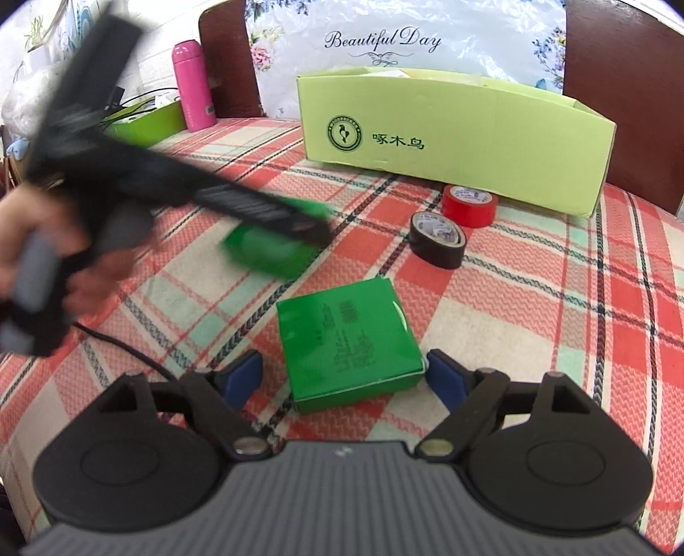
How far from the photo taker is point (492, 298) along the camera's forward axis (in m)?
0.18

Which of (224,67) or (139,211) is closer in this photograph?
(139,211)

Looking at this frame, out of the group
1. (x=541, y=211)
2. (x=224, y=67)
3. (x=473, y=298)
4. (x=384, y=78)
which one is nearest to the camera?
(x=473, y=298)

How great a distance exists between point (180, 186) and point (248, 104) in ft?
1.75

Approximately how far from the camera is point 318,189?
0.29 metres

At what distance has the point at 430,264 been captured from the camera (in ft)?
0.69

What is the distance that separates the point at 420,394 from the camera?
0.15 meters

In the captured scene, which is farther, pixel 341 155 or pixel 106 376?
pixel 341 155

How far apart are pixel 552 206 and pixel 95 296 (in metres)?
0.32

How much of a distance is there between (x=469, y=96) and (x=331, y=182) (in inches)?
5.95

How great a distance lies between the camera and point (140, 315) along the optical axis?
19.6 centimetres

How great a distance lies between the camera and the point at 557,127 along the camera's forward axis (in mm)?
176

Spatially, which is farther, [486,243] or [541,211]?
[541,211]

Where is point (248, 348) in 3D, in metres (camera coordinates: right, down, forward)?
(-0.053, 0.040, 0.173)

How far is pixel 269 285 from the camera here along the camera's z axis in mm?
207

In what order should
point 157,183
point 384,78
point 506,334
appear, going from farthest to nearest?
point 384,78, point 506,334, point 157,183

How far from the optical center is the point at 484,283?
19.3 cm

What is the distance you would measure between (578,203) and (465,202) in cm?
10.1

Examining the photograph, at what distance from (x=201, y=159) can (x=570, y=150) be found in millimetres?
434

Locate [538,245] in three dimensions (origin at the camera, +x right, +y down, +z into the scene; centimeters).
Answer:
(15.2, -2.5, 21.2)

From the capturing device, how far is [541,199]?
0.719 feet

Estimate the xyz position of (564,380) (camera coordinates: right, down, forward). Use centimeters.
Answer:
(6.7, 3.1, 7.6)

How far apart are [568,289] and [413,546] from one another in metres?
0.21
